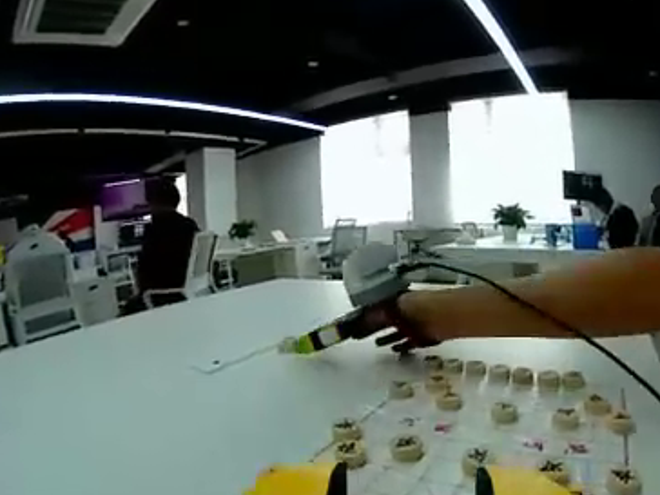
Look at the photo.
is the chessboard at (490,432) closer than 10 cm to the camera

no

